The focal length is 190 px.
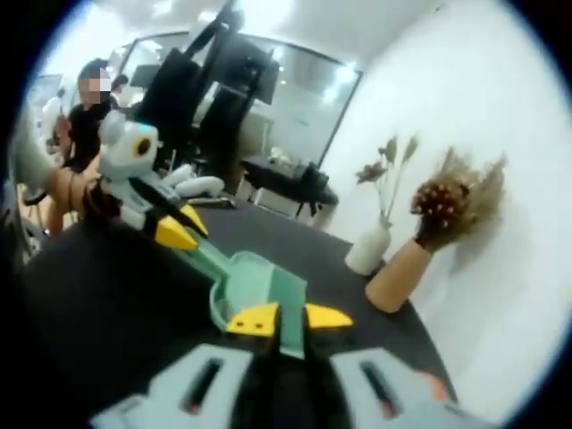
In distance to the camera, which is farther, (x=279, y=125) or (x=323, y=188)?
(x=279, y=125)

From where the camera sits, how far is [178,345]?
0.12 m

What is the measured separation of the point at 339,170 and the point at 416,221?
3.451 feet

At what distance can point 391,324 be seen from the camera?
26.3 centimetres

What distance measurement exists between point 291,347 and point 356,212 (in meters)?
0.80

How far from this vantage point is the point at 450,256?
11.67 inches

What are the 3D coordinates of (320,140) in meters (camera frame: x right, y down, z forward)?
(0.339, -0.934, 2.209)

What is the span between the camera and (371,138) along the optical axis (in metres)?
1.00

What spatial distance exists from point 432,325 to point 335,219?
885mm

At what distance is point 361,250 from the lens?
1.291 feet

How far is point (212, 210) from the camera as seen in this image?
38.6 cm

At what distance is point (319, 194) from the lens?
1157mm

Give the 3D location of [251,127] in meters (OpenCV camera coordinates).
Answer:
(-0.534, -1.128, 2.182)

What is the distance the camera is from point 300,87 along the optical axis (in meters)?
1.99

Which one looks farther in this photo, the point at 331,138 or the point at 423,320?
the point at 331,138

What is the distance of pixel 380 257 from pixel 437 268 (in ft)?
0.49

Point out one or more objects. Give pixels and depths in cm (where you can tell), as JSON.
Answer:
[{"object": "dark desk", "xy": [290, 179], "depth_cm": 114.3}, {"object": "person", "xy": [85, 121]}]

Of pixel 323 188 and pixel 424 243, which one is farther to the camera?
pixel 323 188
